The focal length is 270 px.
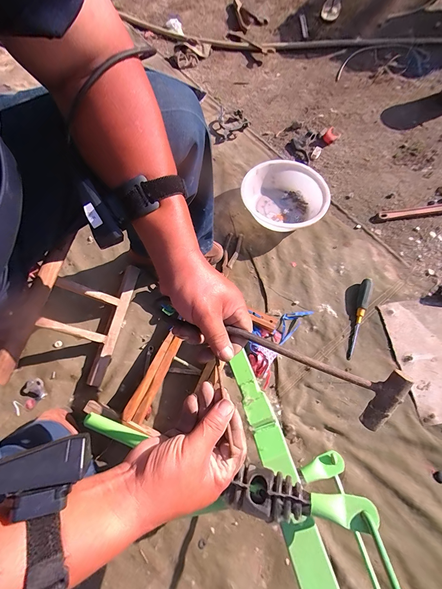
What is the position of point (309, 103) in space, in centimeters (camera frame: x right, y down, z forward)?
(38.0, -81.9, 114.6)

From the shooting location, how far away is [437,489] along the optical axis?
562mm

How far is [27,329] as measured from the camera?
16.37 inches

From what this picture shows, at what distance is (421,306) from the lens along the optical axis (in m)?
0.706

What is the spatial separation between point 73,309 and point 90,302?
0.049 meters

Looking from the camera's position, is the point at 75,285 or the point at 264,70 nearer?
the point at 75,285

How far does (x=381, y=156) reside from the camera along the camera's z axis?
95.0 centimetres

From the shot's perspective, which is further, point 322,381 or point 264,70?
point 264,70

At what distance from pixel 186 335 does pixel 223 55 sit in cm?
151.0

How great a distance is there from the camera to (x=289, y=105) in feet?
3.756

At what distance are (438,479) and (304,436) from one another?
28.4cm

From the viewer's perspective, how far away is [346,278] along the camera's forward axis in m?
0.760

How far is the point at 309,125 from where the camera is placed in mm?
1088

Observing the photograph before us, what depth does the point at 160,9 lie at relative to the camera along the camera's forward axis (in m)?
1.444

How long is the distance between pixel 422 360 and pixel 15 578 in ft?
2.573

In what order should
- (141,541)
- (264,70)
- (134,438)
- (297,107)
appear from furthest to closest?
(264,70) → (297,107) → (141,541) → (134,438)

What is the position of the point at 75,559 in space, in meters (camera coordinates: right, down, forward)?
(-0.104, 0.190, 0.191)

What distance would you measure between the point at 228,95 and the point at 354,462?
140.0 cm

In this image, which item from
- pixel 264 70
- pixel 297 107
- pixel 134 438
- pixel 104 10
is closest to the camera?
pixel 104 10

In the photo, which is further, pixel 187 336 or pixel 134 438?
pixel 134 438

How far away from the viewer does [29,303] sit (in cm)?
42.4

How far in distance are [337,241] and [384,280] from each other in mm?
171

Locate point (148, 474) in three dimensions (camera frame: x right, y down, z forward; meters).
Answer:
(-0.064, 0.158, 0.234)
